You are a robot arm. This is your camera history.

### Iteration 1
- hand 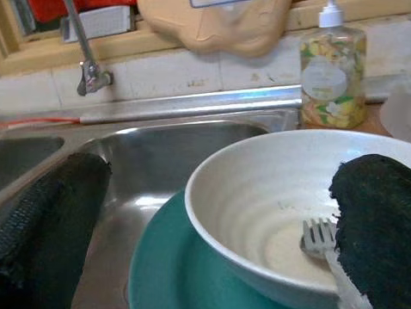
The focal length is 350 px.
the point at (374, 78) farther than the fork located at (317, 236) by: 30 centimetres
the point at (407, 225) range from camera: 7 centimetres
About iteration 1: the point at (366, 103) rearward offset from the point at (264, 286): 36 centimetres

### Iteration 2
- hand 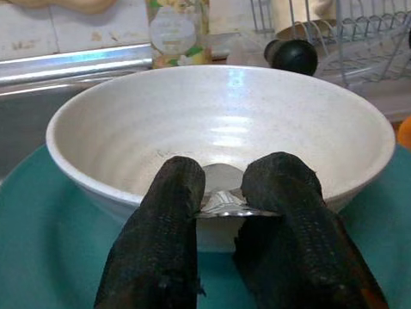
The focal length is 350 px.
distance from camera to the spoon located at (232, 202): 10 centimetres

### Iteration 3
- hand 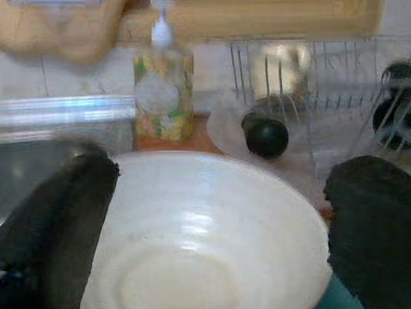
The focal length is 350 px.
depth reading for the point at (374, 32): 63 centimetres

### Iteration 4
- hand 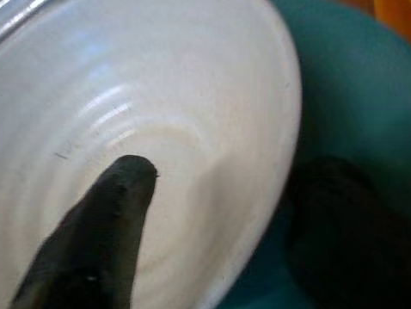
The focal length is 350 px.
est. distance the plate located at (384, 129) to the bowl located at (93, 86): 14 centimetres
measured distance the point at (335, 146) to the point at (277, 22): 4 centimetres

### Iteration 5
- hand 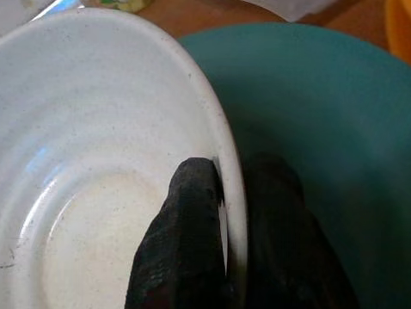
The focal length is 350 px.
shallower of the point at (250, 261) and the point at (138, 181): the point at (250, 261)
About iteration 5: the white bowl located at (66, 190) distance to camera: 16 centimetres
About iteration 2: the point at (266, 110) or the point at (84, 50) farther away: the point at (84, 50)
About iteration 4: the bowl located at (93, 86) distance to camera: 18 centimetres
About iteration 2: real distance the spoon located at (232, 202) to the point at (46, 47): 54 centimetres
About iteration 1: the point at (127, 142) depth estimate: 61 centimetres
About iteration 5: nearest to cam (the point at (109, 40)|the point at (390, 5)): the point at (109, 40)
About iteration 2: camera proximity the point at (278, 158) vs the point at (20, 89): the point at (278, 158)
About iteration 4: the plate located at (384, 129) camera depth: 11 centimetres
